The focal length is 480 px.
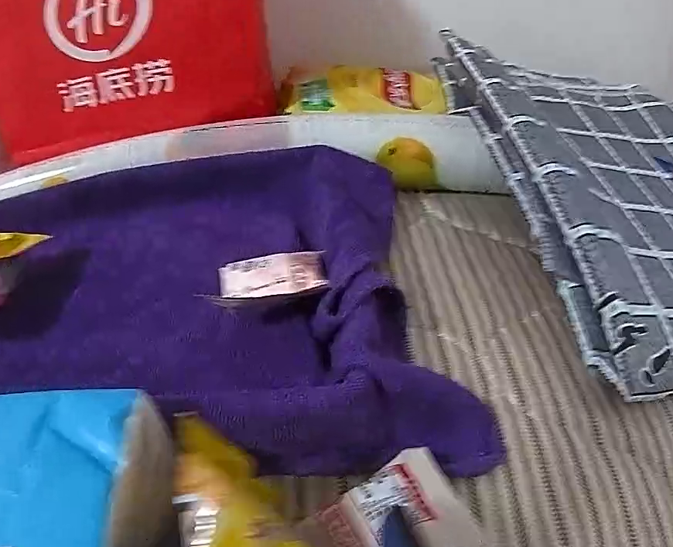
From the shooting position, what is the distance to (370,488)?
12.9cm

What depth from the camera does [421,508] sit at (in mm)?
122

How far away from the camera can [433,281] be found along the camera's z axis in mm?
255

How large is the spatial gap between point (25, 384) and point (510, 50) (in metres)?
0.485

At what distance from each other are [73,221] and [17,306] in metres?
0.084

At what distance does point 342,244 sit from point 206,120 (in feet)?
0.624

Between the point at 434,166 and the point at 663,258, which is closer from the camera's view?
the point at 663,258

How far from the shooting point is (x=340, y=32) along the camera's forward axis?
0.410 meters

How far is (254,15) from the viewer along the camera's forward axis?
0.971 feet

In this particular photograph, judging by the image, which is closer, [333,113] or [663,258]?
[663,258]

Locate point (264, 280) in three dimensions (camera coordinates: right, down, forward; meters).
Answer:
(-0.030, 0.003, 0.199)

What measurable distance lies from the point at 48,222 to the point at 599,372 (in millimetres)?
353

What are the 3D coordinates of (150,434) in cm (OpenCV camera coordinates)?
(-5.1, 4.3, 11.8)

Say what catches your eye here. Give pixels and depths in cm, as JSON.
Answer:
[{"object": "purple towel", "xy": [158, 293], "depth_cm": 23.8}]

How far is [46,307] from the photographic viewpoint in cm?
23.3

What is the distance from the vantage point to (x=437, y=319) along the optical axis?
232 millimetres

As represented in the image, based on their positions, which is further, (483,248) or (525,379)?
(483,248)

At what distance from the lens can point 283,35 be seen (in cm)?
40.8
